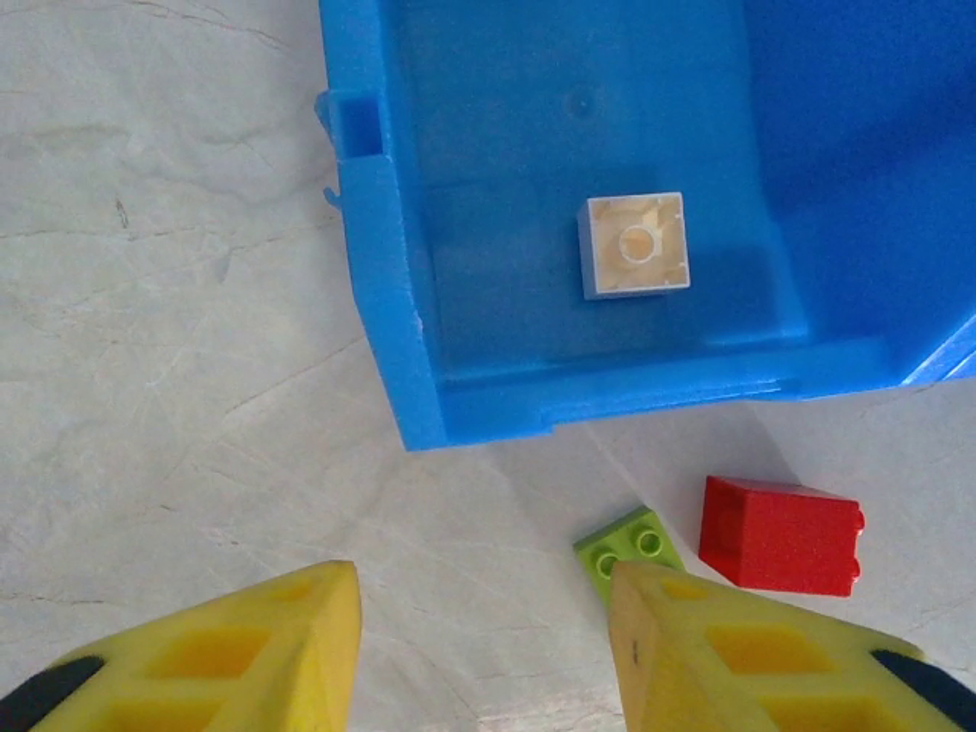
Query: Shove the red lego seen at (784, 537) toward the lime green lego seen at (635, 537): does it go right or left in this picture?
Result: Left.
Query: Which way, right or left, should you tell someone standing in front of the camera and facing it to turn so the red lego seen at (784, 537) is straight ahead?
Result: Left.
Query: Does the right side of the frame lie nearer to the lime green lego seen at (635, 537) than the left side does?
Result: Yes.
